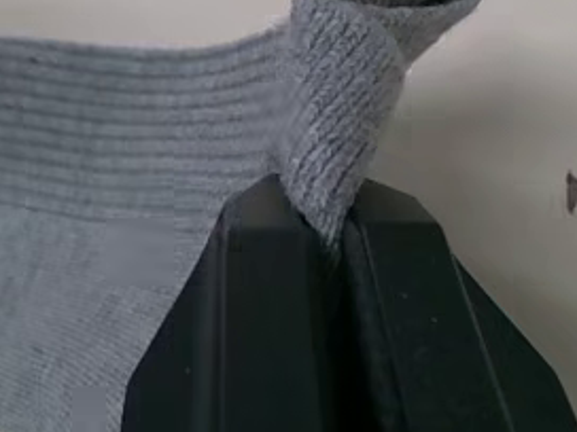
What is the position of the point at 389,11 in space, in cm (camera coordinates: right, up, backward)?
(1.1, 2.3, -9.2)

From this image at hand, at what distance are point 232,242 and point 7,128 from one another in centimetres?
11.7

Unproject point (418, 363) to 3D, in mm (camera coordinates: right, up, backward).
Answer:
(10, -11, -65)

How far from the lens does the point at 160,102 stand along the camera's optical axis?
0.150 meters

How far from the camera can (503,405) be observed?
0.064m

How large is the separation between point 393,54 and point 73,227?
9.6 cm

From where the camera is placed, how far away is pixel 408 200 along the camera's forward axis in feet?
0.265

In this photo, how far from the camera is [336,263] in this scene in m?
0.077

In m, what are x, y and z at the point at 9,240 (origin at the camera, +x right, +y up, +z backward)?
(-0.058, -0.005, -0.170)

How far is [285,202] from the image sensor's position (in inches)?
3.18

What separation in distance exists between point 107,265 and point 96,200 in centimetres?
1.5

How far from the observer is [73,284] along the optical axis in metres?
0.156

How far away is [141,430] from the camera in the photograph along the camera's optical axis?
6.4cm

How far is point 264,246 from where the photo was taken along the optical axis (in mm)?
73

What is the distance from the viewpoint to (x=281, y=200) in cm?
8.1
